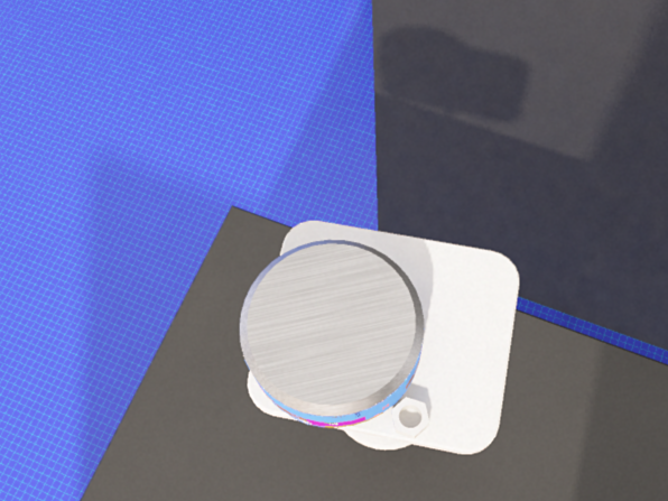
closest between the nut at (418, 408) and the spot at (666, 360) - The nut at (418, 408)
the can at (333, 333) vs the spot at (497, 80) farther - The spot at (497, 80)
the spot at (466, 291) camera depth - 41 cm
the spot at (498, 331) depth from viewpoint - 40 cm
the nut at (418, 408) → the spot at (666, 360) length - 99 cm
